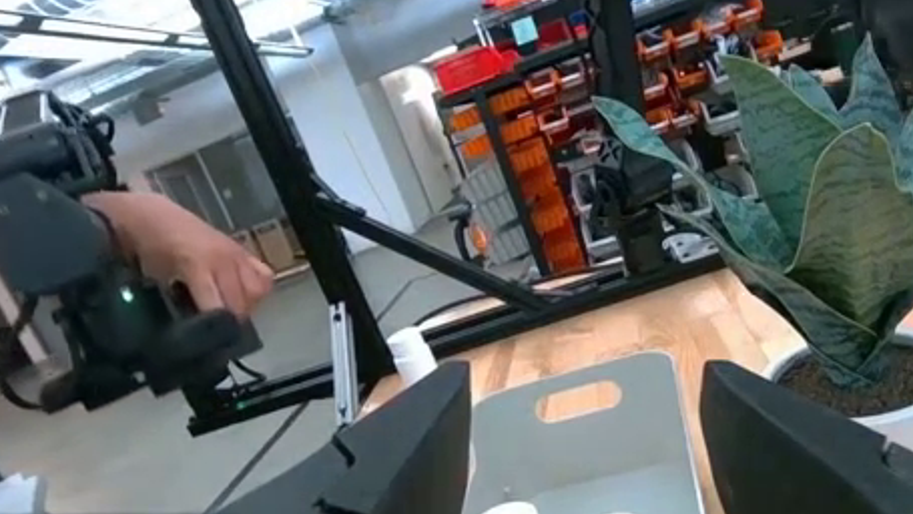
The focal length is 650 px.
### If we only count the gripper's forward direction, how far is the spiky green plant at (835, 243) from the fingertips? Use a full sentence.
Counting only the direction the gripper points, the spiky green plant at (835, 243) is ahead of the jaw tips by 14.0 cm.

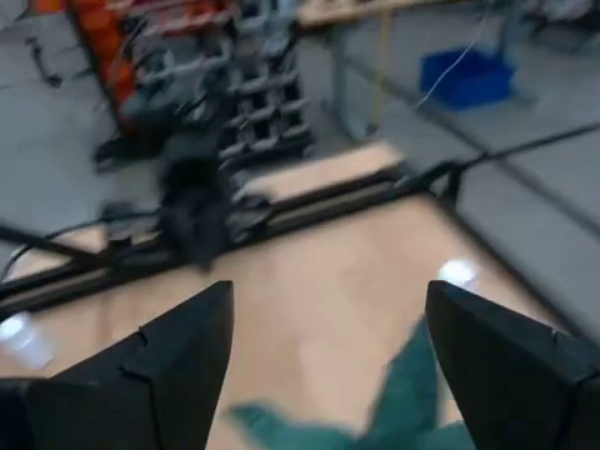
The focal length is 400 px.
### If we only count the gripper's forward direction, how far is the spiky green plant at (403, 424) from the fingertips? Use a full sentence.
Counting only the direction the gripper points, the spiky green plant at (403, 424) is ahead of the jaw tips by 22.6 cm.

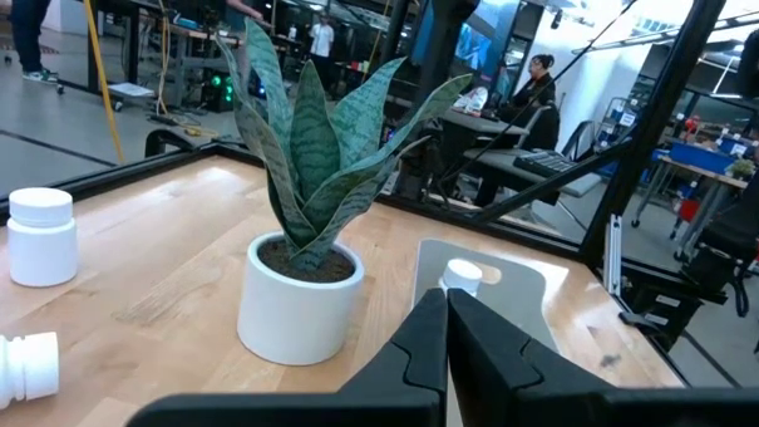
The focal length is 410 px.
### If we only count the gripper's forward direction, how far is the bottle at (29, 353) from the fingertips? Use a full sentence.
Counting only the direction the gripper points, the bottle at (29, 353) is ahead of the jaw tips by 9.1 cm.

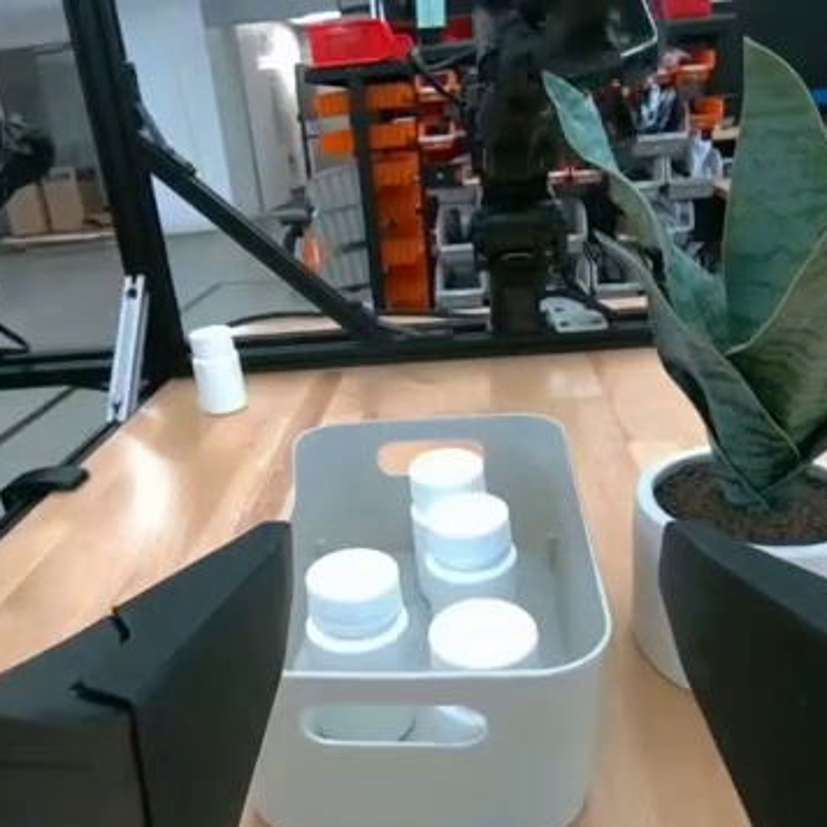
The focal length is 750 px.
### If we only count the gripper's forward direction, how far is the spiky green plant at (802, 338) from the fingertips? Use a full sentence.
Counting only the direction the gripper points, the spiky green plant at (802, 338) is ahead of the jaw tips by 13.0 cm.

